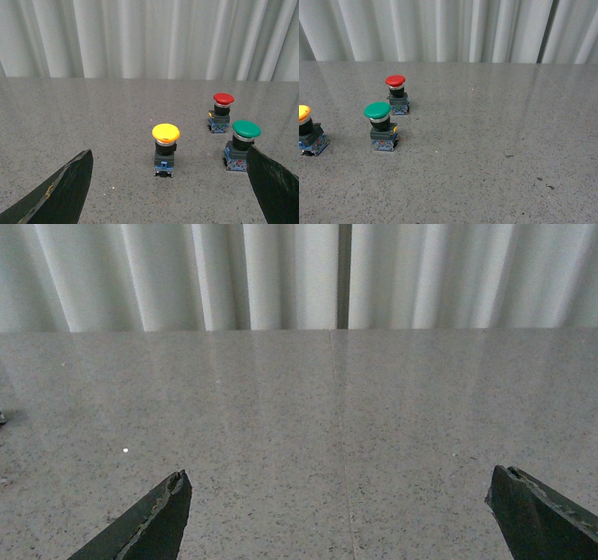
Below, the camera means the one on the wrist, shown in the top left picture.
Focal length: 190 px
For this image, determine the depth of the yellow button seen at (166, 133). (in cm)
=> about 26cm
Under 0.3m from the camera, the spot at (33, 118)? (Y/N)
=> N
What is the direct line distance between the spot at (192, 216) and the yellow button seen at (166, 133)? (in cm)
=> about 11cm
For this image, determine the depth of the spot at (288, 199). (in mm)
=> about 73mm
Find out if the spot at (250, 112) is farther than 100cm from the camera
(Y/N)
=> N
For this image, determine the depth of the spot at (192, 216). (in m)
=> about 0.23m
